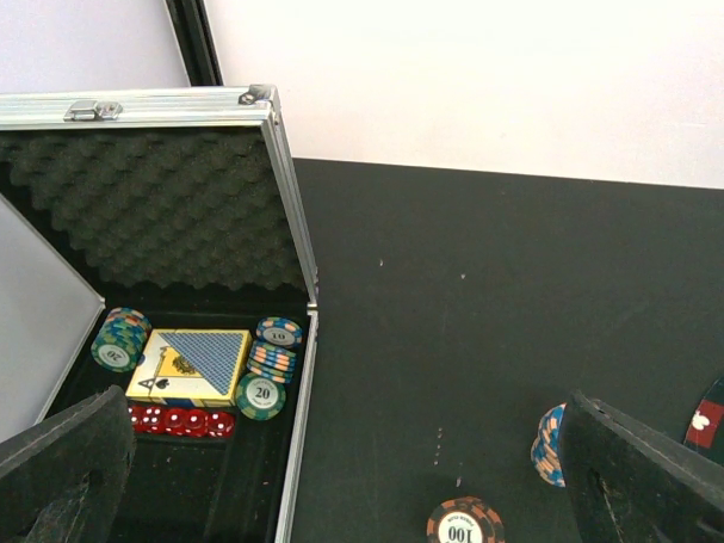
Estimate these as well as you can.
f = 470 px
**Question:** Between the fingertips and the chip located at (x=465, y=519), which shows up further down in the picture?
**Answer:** The chip located at (x=465, y=519)

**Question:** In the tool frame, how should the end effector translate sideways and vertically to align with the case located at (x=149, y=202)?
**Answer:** Left: 0.142 m; down: 0.035 m

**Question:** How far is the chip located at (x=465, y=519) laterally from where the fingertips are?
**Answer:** Right: 0.073 m

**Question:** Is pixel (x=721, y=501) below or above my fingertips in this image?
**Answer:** Below

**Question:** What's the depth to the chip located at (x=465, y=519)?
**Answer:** 0.287 m

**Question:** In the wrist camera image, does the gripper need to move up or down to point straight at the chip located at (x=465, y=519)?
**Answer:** Down

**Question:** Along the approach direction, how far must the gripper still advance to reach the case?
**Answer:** 0.241 m

